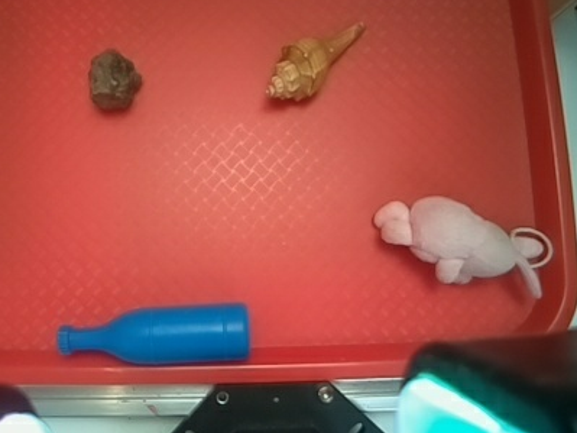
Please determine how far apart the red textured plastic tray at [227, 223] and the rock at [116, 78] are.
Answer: About 110mm
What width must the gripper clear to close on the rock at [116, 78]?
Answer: About 31mm
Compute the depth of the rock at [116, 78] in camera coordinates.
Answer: About 286mm
